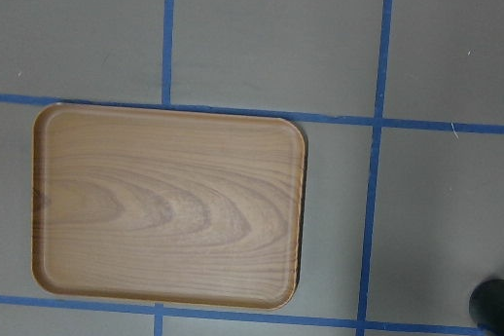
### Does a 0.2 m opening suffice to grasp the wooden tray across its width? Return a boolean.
False

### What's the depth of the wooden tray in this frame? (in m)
0.529 m

